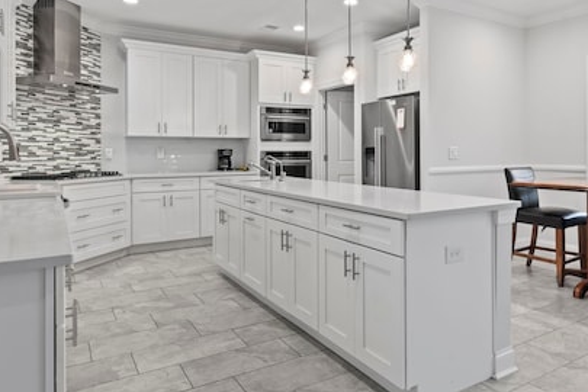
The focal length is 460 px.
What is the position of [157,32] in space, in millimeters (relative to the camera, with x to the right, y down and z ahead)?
(-1646, -2013, 5786)

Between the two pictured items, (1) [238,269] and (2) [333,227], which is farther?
(1) [238,269]

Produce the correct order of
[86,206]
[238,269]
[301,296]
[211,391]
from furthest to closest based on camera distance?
[86,206]
[238,269]
[301,296]
[211,391]

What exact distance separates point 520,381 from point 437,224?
917mm

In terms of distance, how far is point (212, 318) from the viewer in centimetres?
332

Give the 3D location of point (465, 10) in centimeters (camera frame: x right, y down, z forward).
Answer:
(174, -189, 440)

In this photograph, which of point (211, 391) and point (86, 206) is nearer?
point (211, 391)

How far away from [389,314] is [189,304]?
201 cm

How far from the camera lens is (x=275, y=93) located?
598 cm

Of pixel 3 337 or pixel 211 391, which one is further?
pixel 211 391

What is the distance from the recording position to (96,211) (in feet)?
15.9

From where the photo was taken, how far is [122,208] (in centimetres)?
521

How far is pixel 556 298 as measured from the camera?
10.9 ft

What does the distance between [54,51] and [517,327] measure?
4654 millimetres

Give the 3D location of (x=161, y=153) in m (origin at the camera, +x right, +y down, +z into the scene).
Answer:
(-1.62, -0.56, 6.05)

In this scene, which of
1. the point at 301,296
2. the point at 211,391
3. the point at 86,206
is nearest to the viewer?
the point at 211,391

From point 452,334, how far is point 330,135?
4387mm

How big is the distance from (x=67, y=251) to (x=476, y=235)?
1717 millimetres

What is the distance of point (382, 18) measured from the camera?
4900 mm

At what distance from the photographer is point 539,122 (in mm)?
4805

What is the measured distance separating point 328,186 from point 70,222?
2601mm

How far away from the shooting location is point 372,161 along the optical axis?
5.08m

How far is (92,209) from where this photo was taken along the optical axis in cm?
479
